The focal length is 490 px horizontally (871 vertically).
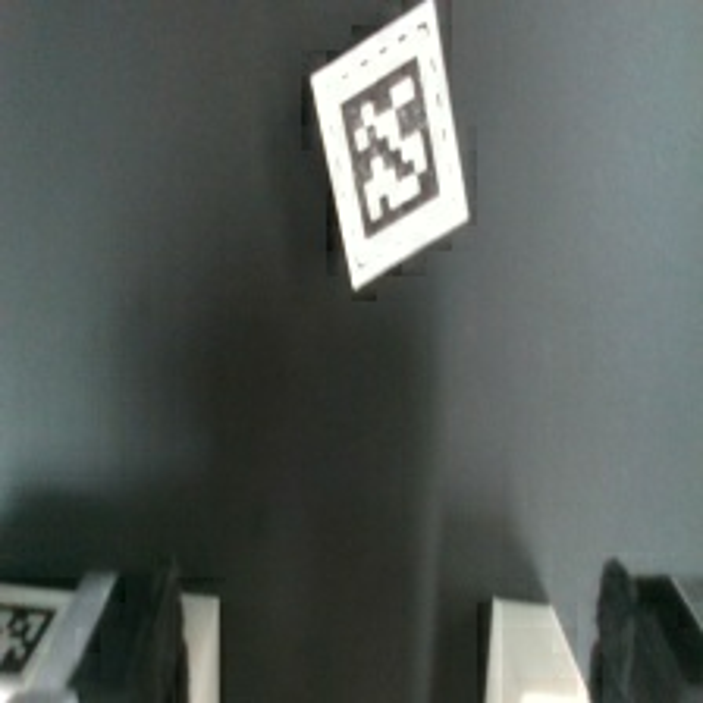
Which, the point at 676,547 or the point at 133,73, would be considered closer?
the point at 133,73

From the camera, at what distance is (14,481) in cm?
16.1

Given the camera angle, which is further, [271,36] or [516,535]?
[516,535]

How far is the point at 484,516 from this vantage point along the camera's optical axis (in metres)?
0.166

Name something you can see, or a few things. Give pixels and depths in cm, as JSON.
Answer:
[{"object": "tilted white tag card", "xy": [393, 142], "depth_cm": 12.2}]

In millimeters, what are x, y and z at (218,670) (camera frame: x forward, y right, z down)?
(170, -47, 62)

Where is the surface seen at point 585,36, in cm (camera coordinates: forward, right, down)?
(14.7, 6.8, -5.2)

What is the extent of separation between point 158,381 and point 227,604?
4.8 centimetres

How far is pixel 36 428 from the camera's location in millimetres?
159

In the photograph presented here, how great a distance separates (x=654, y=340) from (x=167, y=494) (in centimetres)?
15.9

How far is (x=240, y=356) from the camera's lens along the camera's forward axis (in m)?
0.158

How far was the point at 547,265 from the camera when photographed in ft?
0.511

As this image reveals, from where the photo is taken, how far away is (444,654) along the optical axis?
17.2 cm

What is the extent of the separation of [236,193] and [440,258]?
0.064m

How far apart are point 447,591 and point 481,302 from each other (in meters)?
0.057

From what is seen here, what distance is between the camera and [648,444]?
0.164 meters

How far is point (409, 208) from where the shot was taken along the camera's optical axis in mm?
124
